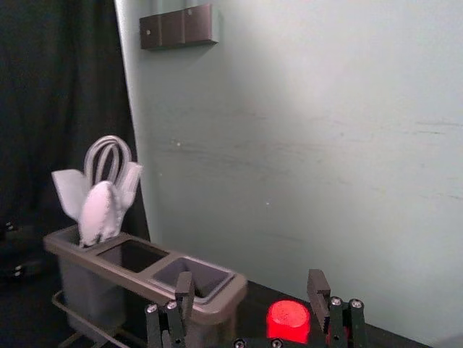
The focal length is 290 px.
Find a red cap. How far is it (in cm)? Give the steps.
Location: (288, 318)
Endpoints: (266, 317), (309, 323)
Size in pixels = sqrt((309 - 266)**2 + (323 - 317)**2) = 43 px
Actual size ~ 3.1 cm
Distance from the camera = focal length * actual size / size in pixels = 290 * 3.1 / 43 = 20.9 cm
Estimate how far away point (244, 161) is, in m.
0.809
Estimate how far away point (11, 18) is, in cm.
70.6
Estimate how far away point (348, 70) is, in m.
0.626
